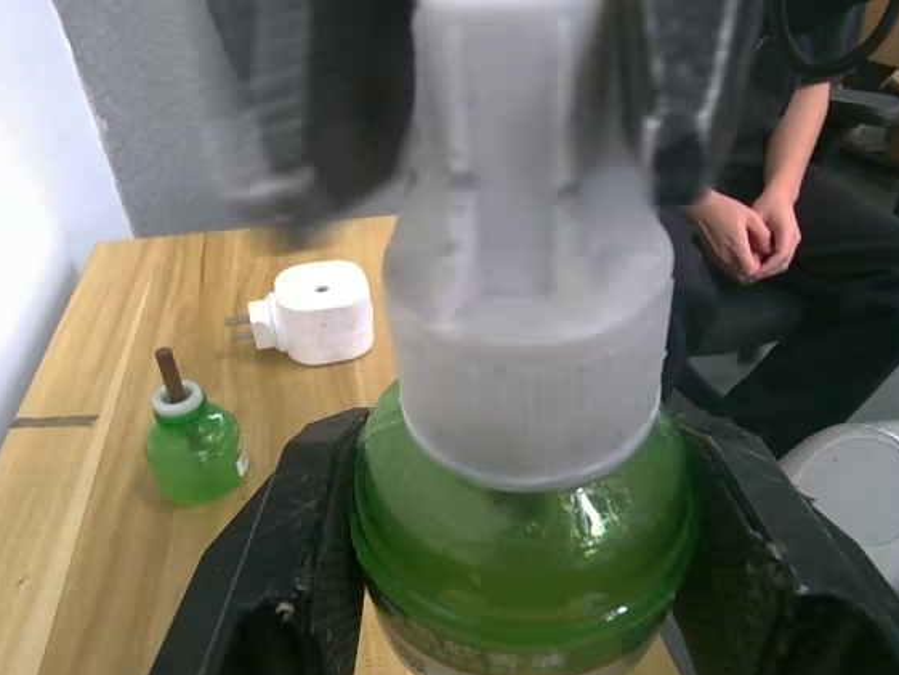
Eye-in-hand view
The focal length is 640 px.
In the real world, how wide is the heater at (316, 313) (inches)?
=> 2.9 inches
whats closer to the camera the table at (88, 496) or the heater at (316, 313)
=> the table
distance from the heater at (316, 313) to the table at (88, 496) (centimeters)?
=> 14.8 centimeters
